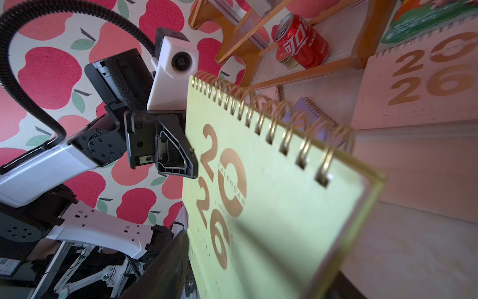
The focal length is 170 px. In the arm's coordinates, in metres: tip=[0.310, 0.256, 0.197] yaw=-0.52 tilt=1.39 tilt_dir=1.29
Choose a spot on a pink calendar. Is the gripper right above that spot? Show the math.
Pink calendar: at (414, 77)
Going straight down, the gripper lands at: (240, 241)
Error right in the image ≈ 0.150 m
Error up in the image ≈ 0.179 m
Image right, in the arm's axes = (cos(yaw), sin(yaw)) = (cos(-0.52), sin(-0.52)) = (0.868, -0.497)
Image up, in the arm's axes = (-sin(yaw), cos(yaw)) = (0.497, 0.868)
Move = error right × image right + error up × image up = 0.150 × (0.868, -0.497) + 0.179 × (0.497, 0.868) = (0.219, 0.081) m
New position = tip + move = (0.310, 0.256) + (0.219, 0.081) = (0.529, 0.337) m
Length of the move = √(0.219² + 0.081²) = 0.233 m
Lined up (within 0.02 m)? 0.233 ≥ 0.02, so no
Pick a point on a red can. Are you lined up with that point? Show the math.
Red can: at (300, 41)
Going straight down, the gripper lands at: (240, 241)
Error right in the image ≈ 0.084 m
Error up in the image ≈ 0.359 m
Image right, in the arm's axes = (cos(yaw), sin(yaw)) = (cos(-0.52), sin(-0.52)) = (0.868, -0.497)
Image up, in the arm's axes = (-sin(yaw), cos(yaw)) = (0.497, 0.868)
Move = error right × image right + error up × image up = 0.084 × (0.868, -0.497) + 0.359 × (0.497, 0.868) = (0.251, 0.270) m
New position = tip + move = (0.310, 0.256) + (0.251, 0.270) = (0.561, 0.526) m
Length of the move = √(0.251² + 0.270²) = 0.369 m
Lined up (within 0.02 m)? 0.369 ≥ 0.02, so no
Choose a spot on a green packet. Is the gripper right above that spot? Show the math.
Green packet: at (427, 23)
Going straight down, the gripper lands at: (240, 241)
Error right in the image ≈ 0.202 m
Error up in the image ≈ 0.238 m
Image right, in the arm's axes = (cos(yaw), sin(yaw)) = (cos(-0.52), sin(-0.52)) = (0.868, -0.497)
Image up, in the arm's axes = (-sin(yaw), cos(yaw)) = (0.497, 0.868)
Move = error right × image right + error up × image up = 0.202 × (0.868, -0.497) + 0.238 × (0.497, 0.868) = (0.294, 0.106) m
New position = tip + move = (0.310, 0.256) + (0.294, 0.106) = (0.604, 0.362) m
Length of the move = √(0.294² + 0.106²) = 0.313 m
Lined up (within 0.02 m)? 0.313 ≥ 0.02, so no
